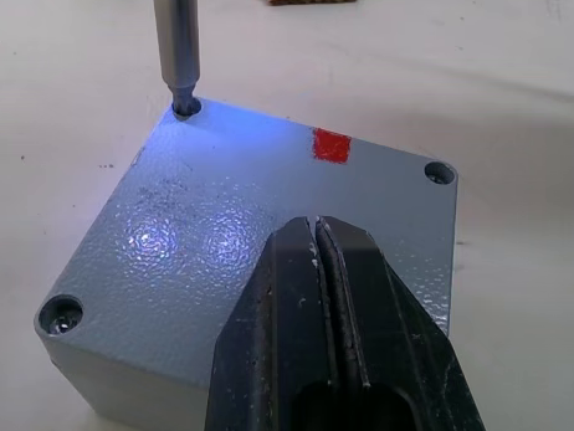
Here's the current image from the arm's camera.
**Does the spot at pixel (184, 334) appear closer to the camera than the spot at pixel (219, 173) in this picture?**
Yes.

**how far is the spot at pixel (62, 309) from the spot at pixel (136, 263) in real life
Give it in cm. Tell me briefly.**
Close to 1.6 cm.

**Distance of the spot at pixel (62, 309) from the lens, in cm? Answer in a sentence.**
I'd estimate 9.2 cm.

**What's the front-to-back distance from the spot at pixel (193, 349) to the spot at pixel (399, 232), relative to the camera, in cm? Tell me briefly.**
by 2.0 cm

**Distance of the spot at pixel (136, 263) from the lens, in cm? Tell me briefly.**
Close to 9.7 cm.

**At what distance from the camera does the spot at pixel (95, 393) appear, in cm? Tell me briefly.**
Depth: 11.0 cm.

